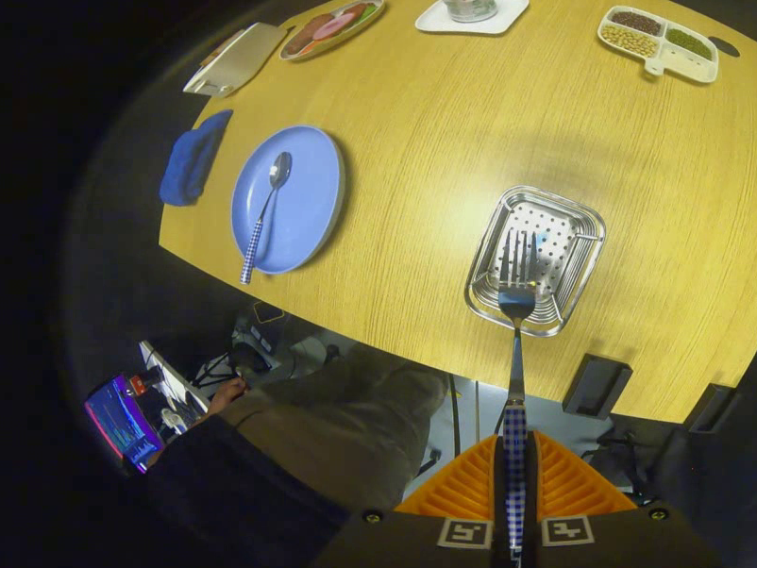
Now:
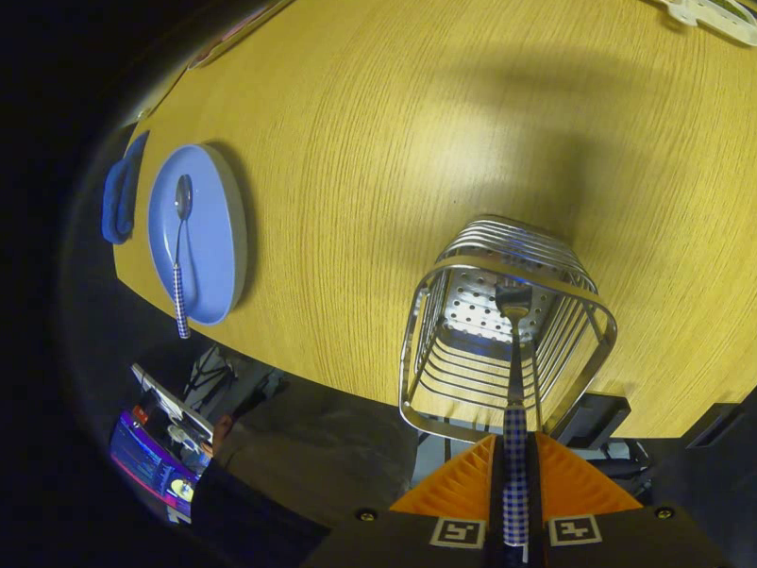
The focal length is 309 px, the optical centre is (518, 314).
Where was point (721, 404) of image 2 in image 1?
[716, 385]
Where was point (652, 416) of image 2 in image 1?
[653, 391]
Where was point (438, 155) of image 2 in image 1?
[497, 164]
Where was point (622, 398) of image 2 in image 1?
[625, 364]
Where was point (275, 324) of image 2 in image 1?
[338, 281]
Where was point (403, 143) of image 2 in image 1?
[475, 155]
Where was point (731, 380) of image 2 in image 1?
[720, 358]
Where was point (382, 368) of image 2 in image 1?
[428, 323]
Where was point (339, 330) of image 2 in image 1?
[397, 286]
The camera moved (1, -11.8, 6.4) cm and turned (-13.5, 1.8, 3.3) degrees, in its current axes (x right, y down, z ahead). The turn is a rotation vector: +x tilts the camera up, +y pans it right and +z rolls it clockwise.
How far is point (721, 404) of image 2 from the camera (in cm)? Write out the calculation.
Same point in image 1: (716, 385)
Lens distortion: too large to triangulate
Estimated depth ≈ 30.1 cm
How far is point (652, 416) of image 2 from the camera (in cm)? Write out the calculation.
Same point in image 1: (653, 391)
Lens distortion: too large to triangulate
Estimated depth ≈ 30.7 cm
